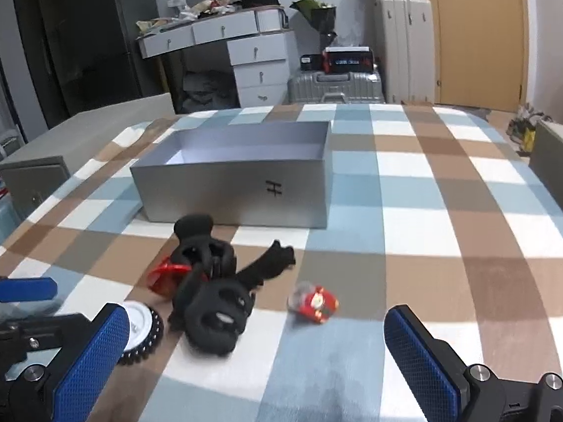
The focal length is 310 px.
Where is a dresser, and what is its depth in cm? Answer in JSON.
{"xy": [242, 26], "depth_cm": 146.9}
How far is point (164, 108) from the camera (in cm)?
69.7
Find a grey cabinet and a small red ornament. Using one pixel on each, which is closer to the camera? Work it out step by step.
Grey cabinet: pixel (34, 176), depth ≈ 53.3 cm
Small red ornament: pixel (313, 302), depth ≈ 17.0 cm
Comparison: 17.0 < 53.3
Answer: small red ornament
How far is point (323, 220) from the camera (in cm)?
24.8
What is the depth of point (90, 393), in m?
0.07
